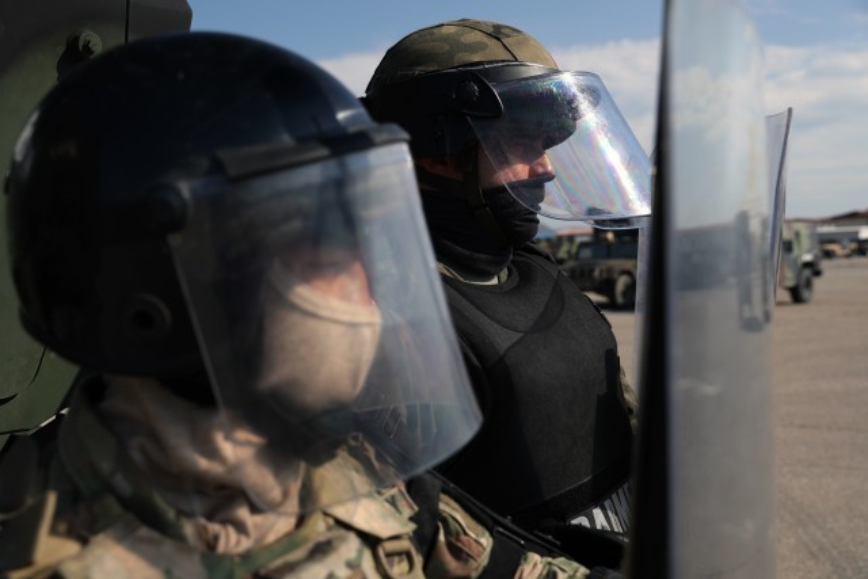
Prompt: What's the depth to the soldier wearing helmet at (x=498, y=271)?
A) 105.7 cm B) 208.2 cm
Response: B

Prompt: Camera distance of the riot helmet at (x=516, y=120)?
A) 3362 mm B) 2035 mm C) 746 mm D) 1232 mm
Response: B

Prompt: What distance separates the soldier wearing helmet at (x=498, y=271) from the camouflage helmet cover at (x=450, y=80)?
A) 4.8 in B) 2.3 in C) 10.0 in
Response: C

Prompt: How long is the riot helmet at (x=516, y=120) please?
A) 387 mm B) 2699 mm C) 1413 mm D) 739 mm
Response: A

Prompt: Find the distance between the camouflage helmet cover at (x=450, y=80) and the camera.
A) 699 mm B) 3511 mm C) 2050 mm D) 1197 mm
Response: C

